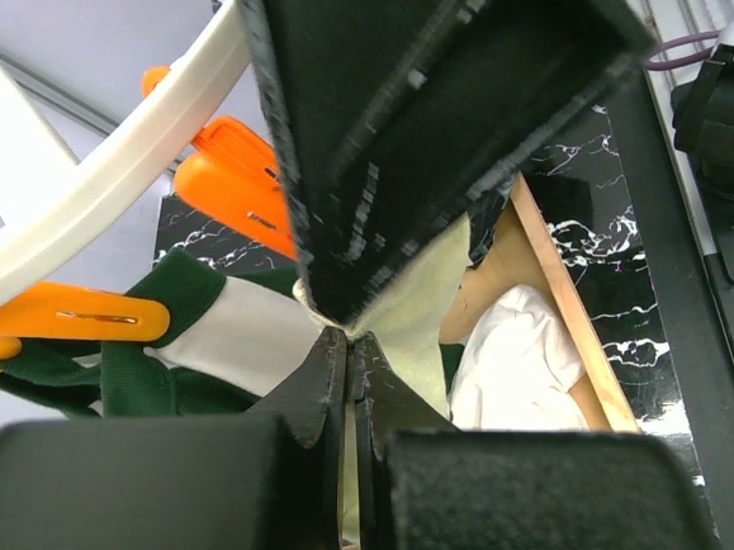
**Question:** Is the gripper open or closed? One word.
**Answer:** Closed

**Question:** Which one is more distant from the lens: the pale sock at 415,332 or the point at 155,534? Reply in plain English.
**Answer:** The pale sock at 415,332 is the farther one.

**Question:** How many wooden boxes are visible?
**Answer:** Just one

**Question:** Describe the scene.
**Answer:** A dark gripper reaches in over pieces of fabric, including a green and white one, near a curved white plastic frame with orange clips. Below is a light wooden box with a white cloth inside, resting on a black surface with white marble-like veins.

